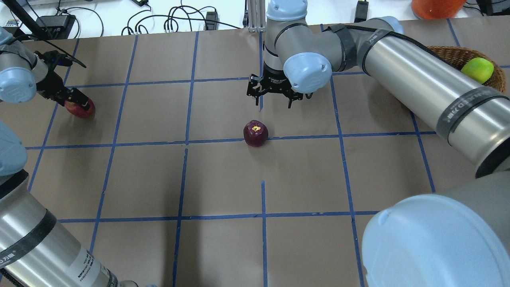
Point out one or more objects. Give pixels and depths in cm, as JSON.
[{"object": "aluminium frame post", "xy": [256, 8], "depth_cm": 97.4}, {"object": "black power adapter", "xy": [361, 8], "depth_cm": 116.9}, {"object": "orange plastic bucket", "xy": [432, 9], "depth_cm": 109.6}]
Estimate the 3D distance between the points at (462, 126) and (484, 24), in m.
1.023
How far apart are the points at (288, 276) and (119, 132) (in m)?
0.692
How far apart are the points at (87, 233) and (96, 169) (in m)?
0.194
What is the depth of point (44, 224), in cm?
39.8
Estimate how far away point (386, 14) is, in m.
1.177
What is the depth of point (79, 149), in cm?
90.7
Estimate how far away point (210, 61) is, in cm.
102.9
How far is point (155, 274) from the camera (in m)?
0.740
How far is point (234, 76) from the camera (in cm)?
98.9
